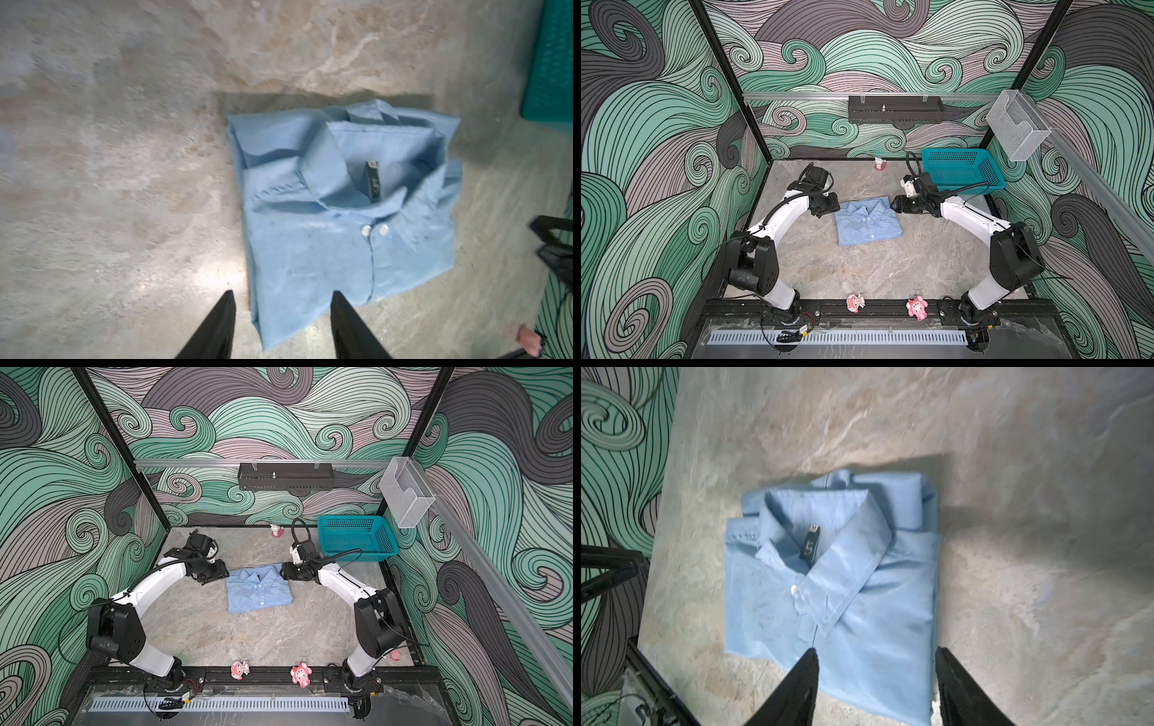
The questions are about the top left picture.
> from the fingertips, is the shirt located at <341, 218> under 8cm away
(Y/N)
N.
